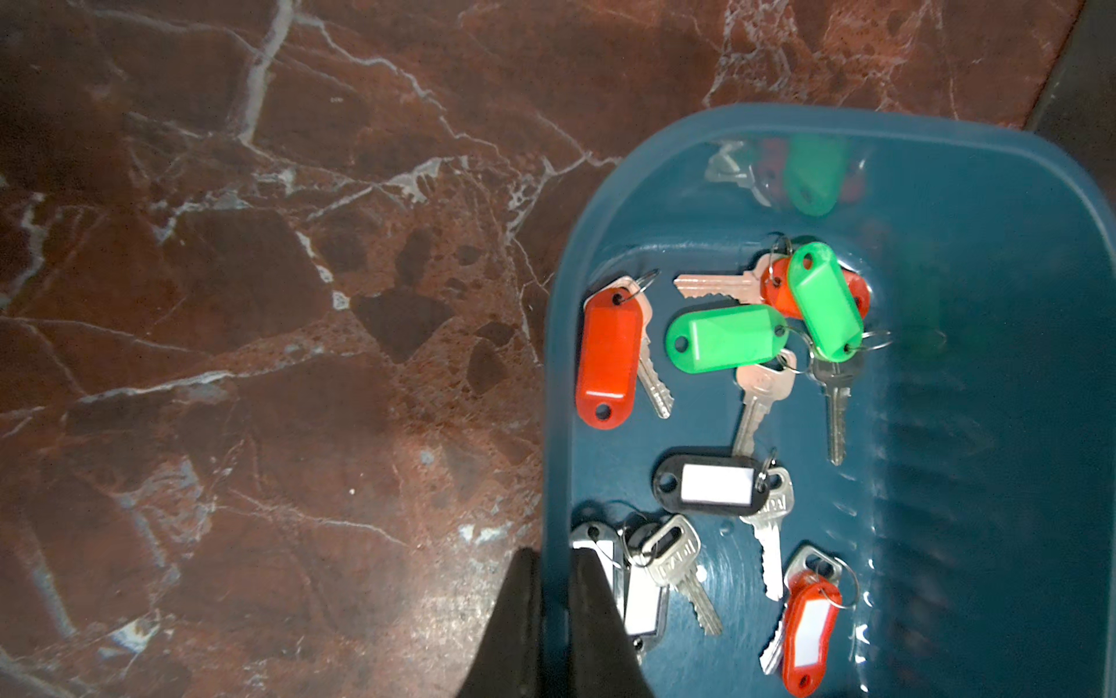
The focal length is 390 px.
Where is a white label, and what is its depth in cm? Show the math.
Position in the image: (711, 483)
Opposite edges: (681, 482), (753, 487)
Span in pixels = √((753 - 681)² + (487 - 482)²) = 72 px
Actual span ≈ 3.0 cm
Depth = focal length × actual span / span in pixels = 390 × 3.0 / 72 = 16.2 cm
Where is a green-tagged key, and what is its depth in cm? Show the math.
Position in the image: (726, 338)
Opposite edges: (665, 346), (787, 329)
Span in pixels = √((787 - 665)² + (346 - 329)²) = 123 px
Actual span ≈ 4.9 cm
Depth = focal length × actual span / span in pixels = 390 × 4.9 / 123 = 15.5 cm
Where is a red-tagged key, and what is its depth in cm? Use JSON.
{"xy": [610, 333], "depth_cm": 14.1}
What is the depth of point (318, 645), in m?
0.136
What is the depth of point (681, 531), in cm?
15.2
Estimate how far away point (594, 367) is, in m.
0.142
